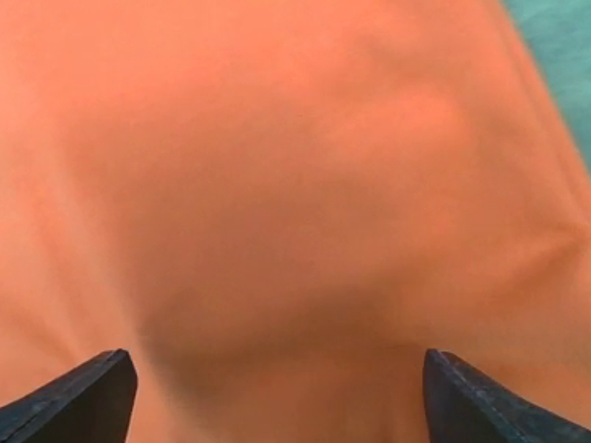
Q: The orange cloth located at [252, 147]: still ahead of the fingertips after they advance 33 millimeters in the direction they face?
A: Yes
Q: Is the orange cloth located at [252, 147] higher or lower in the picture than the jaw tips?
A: Higher
